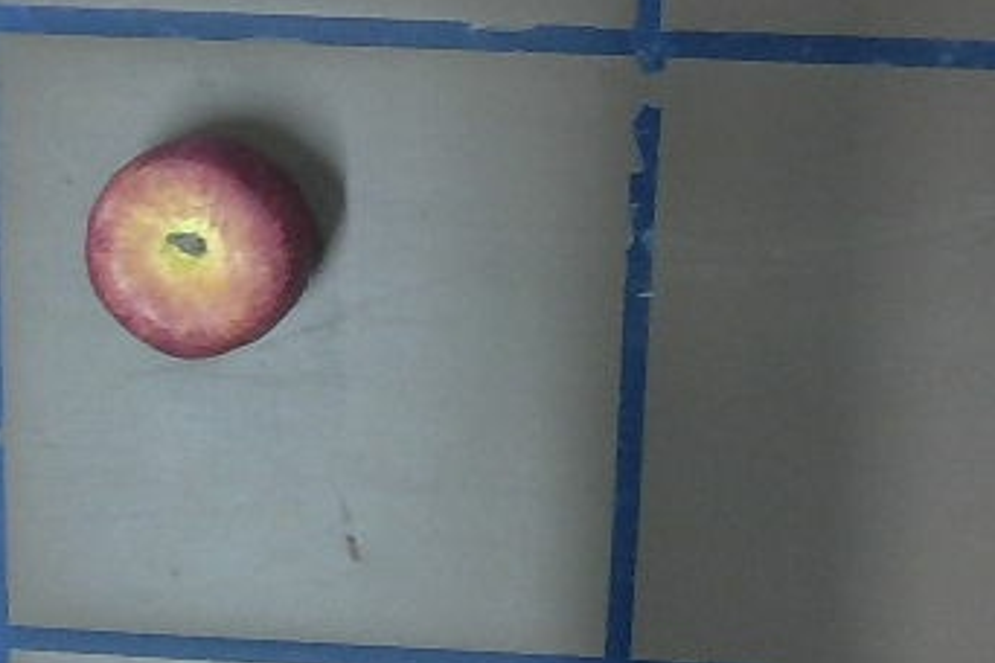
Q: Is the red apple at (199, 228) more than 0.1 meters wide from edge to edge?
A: No
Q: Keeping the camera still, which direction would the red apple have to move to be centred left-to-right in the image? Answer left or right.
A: Right
